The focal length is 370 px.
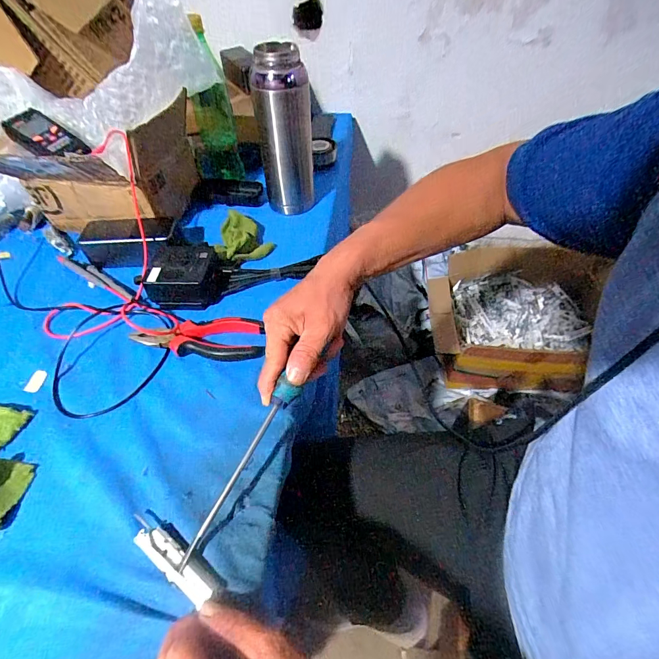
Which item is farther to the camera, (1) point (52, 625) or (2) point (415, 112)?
(2) point (415, 112)

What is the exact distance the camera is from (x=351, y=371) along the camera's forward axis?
1082 millimetres

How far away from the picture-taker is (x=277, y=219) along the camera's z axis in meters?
0.60

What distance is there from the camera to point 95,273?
51.0 cm

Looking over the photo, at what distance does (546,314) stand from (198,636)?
106.7 cm

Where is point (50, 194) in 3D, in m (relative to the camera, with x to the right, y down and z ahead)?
(-0.401, -0.194, 0.528)

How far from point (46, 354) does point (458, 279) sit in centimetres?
97.8

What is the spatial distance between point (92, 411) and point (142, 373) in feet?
0.20

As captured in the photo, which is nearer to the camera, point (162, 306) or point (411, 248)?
point (411, 248)

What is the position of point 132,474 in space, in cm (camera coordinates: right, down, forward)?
(-18.7, 13.8, 34.8)

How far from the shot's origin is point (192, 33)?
478mm

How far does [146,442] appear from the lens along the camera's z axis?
0.37 metres

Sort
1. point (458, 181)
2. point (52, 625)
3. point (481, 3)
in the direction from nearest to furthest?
point (52, 625)
point (458, 181)
point (481, 3)

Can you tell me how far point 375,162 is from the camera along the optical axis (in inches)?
35.15

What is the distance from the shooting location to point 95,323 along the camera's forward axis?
45.8 centimetres

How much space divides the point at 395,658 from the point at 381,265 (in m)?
0.80

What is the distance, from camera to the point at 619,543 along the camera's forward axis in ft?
0.80

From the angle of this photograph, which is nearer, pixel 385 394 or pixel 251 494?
pixel 251 494

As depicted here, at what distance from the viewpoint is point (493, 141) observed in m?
0.86

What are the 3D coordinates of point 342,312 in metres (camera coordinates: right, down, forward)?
(0.012, -0.016, 0.338)

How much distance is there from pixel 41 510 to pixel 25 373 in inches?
6.78

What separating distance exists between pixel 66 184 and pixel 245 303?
302 mm

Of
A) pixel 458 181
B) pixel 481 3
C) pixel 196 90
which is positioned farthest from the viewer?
pixel 481 3
